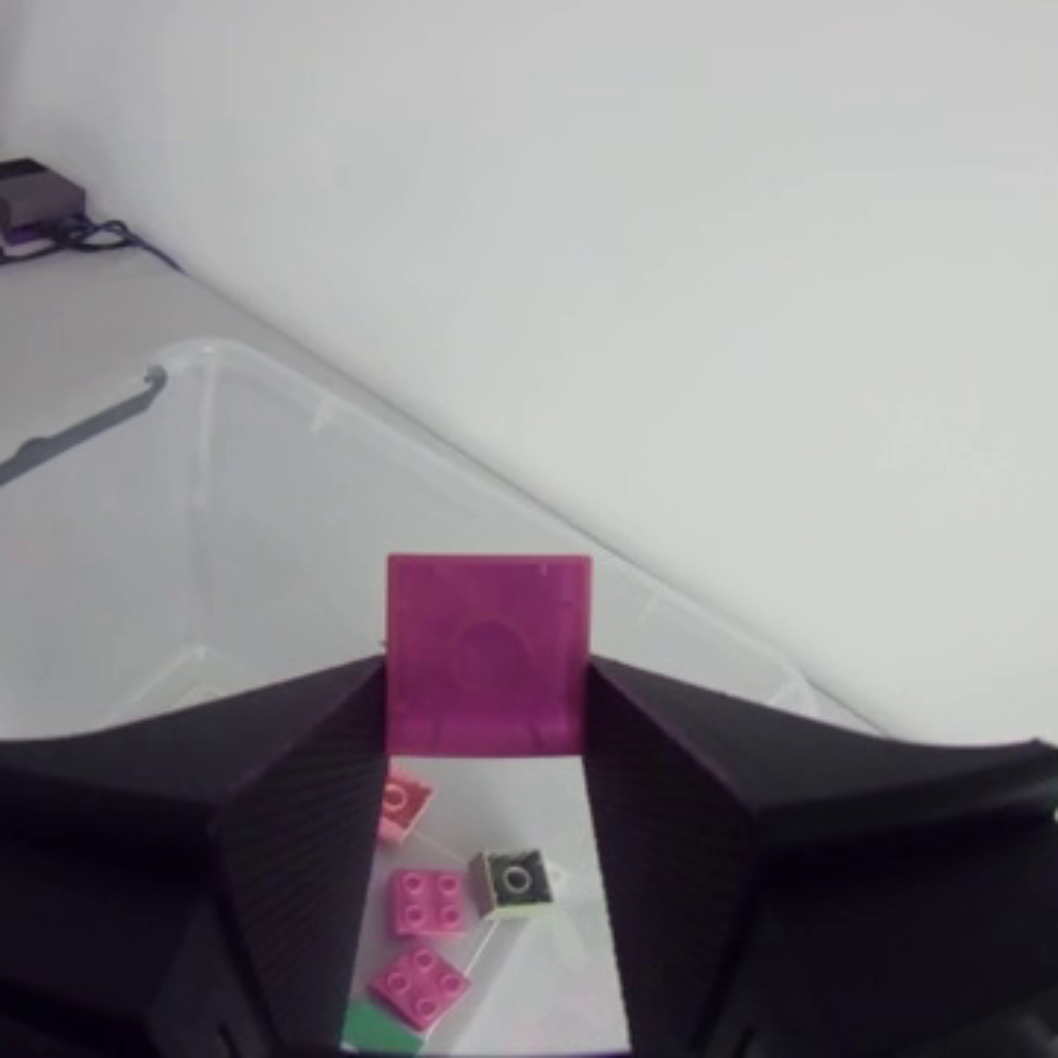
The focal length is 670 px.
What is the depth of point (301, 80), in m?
0.524
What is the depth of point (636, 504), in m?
0.528
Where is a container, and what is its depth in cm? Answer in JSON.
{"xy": [24, 468], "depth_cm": 20.0}
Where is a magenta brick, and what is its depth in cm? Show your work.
Position in the image: (492, 653)
Endpoints: (385, 654), (588, 658)
Size in pixels = √((588 - 385)² + (658 - 654)²) = 203 px
Actual size ≈ 3.1 cm
Depth = focal length · actual size / size in pixels = 670 · 3.1 / 203 = 10.2 cm
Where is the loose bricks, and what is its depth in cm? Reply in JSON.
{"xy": [436, 912], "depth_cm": 25.7}
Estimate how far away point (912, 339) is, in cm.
36.5
